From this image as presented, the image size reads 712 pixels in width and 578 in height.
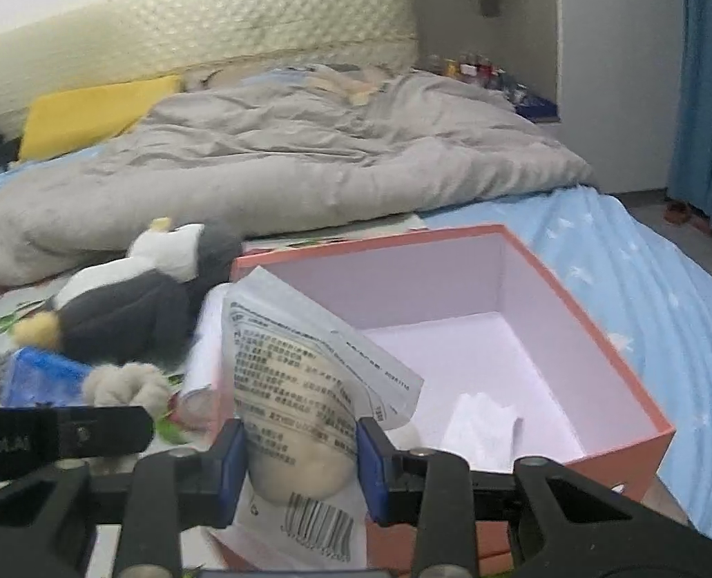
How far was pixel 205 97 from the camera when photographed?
1184 mm

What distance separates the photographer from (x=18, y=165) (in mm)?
1531

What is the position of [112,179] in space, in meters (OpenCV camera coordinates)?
(-0.485, -0.228, 0.937)

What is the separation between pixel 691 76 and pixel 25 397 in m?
2.512

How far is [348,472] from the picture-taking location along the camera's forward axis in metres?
0.138

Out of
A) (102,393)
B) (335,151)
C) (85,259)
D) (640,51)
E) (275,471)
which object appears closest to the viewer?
(275,471)

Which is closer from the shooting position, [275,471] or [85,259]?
[275,471]

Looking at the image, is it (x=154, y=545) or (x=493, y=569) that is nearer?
(x=154, y=545)

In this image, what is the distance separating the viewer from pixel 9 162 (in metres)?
1.603

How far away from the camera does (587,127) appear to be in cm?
187.4

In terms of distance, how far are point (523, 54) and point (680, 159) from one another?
895 mm

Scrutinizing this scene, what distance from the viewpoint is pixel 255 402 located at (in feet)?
0.457

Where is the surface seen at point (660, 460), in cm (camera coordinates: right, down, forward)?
(21.2, 11.3, 29.2)

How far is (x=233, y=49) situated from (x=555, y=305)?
1.790 m

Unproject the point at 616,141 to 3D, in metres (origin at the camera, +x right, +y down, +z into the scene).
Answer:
(1.128, -0.630, 1.936)

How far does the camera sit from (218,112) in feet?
3.746

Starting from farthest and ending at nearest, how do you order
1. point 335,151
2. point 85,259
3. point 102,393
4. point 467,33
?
point 467,33 > point 335,151 > point 85,259 > point 102,393

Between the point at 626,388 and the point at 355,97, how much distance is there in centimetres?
110.9

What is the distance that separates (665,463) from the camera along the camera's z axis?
389 mm

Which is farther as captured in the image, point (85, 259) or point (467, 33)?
point (467, 33)

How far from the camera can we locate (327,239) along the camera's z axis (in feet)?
2.667

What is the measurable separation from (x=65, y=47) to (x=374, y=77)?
1.234 meters

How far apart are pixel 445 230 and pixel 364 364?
0.433 meters
